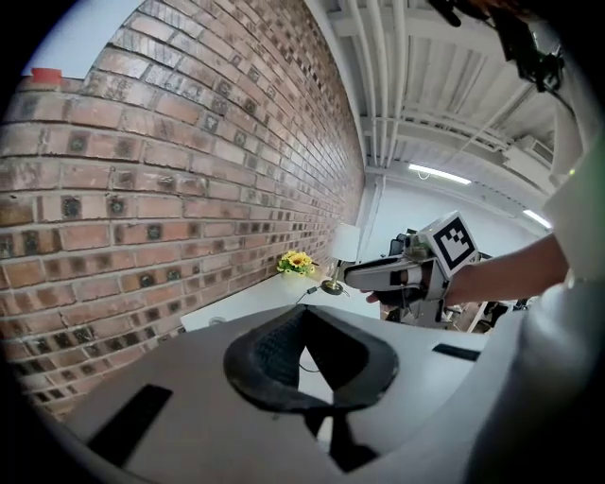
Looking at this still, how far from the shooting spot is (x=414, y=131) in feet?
4.978

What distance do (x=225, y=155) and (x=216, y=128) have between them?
0.086 metres

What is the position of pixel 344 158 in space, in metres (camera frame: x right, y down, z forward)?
(0.448, -0.854, 1.387)

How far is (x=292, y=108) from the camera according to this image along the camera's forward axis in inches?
20.66

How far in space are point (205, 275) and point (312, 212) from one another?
0.807 meters

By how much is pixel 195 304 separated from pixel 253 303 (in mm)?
221

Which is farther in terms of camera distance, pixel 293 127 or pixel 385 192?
pixel 385 192

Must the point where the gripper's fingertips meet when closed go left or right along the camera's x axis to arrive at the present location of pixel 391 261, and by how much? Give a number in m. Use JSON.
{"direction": "right", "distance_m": 0.144}

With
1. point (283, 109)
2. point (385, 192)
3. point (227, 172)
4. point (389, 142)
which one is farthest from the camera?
point (385, 192)

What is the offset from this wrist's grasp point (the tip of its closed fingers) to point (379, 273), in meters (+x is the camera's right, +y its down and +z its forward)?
(0.097, -0.004, 0.068)

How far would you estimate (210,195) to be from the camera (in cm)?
36.7

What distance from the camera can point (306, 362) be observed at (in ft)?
1.069

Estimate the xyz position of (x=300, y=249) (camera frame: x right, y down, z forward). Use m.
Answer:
(-0.021, 0.086, 1.038)

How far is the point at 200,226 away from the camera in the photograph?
14.49 inches

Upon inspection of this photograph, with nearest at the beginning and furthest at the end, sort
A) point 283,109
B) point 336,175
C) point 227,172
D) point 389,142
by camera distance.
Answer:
point 227,172 < point 283,109 < point 336,175 < point 389,142

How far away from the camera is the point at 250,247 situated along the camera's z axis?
586 mm

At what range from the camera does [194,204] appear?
0.332m

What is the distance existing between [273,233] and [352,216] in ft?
8.207

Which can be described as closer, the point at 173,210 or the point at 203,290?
the point at 173,210

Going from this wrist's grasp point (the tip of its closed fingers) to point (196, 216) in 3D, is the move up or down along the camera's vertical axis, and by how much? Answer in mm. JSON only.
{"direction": "up", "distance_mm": 114}

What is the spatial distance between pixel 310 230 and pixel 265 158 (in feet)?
2.247

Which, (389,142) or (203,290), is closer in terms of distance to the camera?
(203,290)

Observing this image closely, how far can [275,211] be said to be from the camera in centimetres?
66.4

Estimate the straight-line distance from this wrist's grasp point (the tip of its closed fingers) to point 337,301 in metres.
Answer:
0.656

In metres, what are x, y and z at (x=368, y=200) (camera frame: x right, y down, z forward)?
(1.819, -1.021, 3.702)

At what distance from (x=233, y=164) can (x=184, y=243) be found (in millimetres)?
282

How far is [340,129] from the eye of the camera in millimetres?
1094
